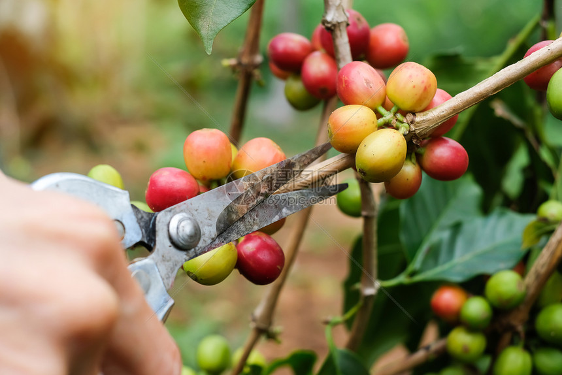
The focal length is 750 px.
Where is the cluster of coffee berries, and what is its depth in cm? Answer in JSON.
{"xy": [204, 178], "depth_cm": 23.2}
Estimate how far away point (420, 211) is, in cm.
33.5
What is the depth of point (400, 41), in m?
0.270
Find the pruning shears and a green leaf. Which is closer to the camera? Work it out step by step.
Pruning shears: pixel (196, 218), depth: about 21.7 cm
Green leaf: pixel (474, 247), depth: about 32.1 cm
Compare the depths: 21.7 < 32.1
Closer: pruning shears
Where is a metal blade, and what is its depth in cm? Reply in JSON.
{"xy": [272, 212], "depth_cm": 22.4}
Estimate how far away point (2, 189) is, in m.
0.170
